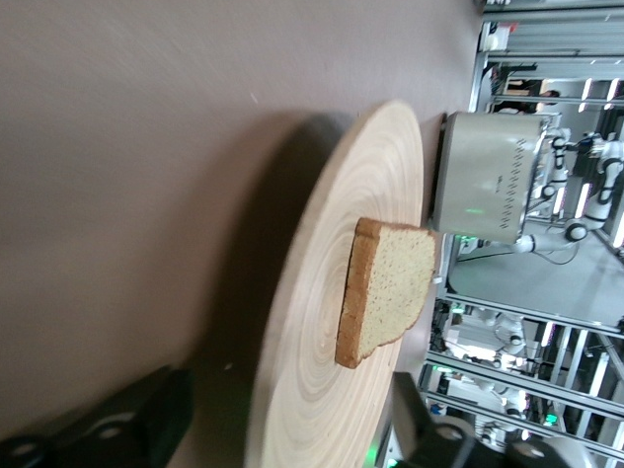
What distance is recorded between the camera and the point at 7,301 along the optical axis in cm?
9.0

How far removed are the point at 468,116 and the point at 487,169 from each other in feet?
0.37

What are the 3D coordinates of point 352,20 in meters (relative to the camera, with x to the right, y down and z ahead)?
(0.027, -0.141, 0.253)

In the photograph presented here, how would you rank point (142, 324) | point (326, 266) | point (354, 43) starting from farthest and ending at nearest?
point (354, 43), point (326, 266), point (142, 324)

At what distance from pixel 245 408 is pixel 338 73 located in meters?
0.21

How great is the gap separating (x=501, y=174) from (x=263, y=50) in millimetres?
633

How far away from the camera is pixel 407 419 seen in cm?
12.0

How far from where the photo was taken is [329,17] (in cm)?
22.0

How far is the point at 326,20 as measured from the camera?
0.714 feet

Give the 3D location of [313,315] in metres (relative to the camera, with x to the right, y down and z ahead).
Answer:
(0.001, 0.039, 0.181)

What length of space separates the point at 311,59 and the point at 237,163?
0.09 meters

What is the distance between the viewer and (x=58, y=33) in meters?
0.09

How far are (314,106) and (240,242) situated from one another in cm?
9.7

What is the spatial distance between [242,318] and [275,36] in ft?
0.44

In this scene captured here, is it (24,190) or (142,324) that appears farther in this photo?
(142,324)

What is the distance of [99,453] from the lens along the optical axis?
98mm

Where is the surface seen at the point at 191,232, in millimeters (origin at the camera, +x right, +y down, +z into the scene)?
(-45, -1, 144)

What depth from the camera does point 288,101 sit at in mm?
195

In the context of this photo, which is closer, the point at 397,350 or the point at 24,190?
the point at 24,190

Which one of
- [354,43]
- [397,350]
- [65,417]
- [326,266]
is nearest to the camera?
[65,417]

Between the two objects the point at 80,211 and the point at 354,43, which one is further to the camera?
the point at 354,43

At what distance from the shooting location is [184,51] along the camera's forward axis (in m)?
0.13

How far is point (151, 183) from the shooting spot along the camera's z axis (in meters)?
0.12
